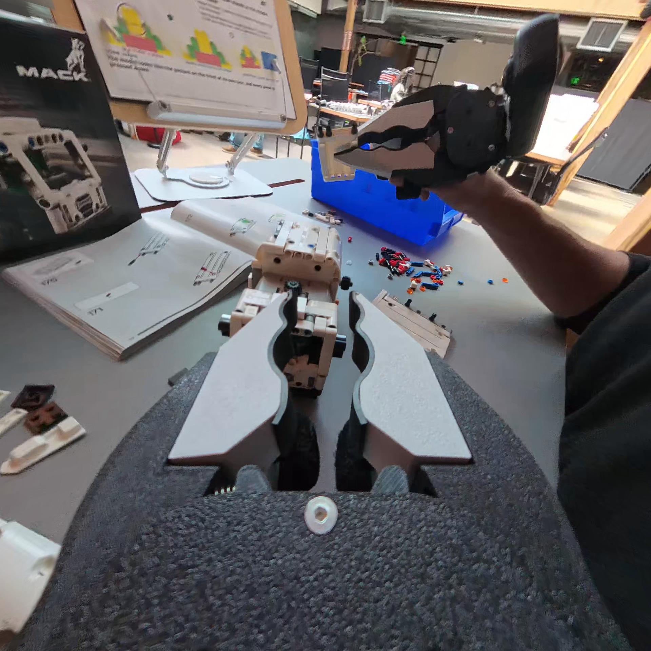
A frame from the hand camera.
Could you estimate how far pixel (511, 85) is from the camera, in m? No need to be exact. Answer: Maybe 0.20 m.
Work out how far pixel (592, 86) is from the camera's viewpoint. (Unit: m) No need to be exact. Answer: I'd estimate 4.88 m.
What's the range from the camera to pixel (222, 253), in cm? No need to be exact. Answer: That's 33 cm.
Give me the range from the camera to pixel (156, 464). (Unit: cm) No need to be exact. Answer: Estimated at 6 cm.
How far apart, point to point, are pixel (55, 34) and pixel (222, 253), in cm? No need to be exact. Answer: Best guess: 22 cm.
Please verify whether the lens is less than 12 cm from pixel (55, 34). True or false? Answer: false
